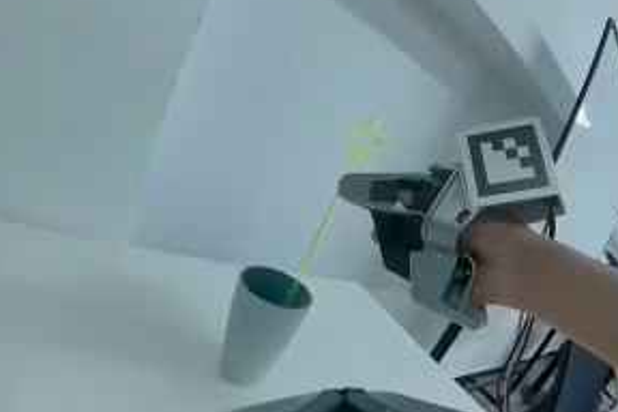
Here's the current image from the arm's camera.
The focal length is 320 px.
Q1. What's the distance to the thin yellow-green star stick at (365, 138) from the camera position? Tell me briefly.
A1. Approximately 81.3 cm.

Q2. How long is the cup at (271, 307)? Tell me briefly.
A2. Roughly 12.3 cm at its longest.

Q3. How wide does the hand have to open to take the cup at (271, 307)? Tell me briefly.
A3. About 6.6 cm across.

Q4. What is the Euclidean distance between the cup at (271, 307) and the thin yellow-green star stick at (365, 138)? Tell me briefly.
A4. Straight line: 62.5 cm.

